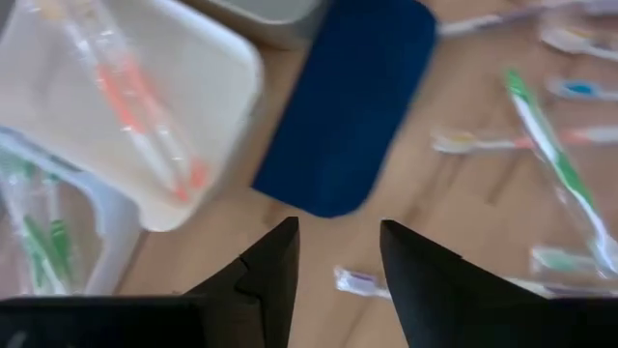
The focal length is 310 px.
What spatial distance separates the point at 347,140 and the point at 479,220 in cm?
13.6

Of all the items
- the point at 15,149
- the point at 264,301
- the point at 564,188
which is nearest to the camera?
the point at 264,301

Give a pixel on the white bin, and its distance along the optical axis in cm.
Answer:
(72,111), 26.2 cm

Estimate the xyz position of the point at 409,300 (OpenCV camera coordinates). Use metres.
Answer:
(0.026, 0.032, 0.082)

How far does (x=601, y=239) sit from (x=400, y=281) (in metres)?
0.260

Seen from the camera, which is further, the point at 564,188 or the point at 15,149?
the point at 564,188

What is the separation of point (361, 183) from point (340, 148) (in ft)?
0.117

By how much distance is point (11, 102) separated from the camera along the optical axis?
241mm

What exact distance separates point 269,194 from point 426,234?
0.143 metres

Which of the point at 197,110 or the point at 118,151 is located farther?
the point at 197,110

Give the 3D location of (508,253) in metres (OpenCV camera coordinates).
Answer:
(0.174, 0.068, 0.275)

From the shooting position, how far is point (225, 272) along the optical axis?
6.8 cm

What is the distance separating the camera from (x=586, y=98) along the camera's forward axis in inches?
10.17

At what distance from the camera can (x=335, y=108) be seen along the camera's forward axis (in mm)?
269

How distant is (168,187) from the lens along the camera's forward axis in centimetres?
23.4

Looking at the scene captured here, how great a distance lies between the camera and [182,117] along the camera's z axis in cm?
27.3

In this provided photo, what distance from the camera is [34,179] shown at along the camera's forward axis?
0.847 ft

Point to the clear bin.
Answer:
(43, 241)

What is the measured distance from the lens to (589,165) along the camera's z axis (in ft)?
0.863
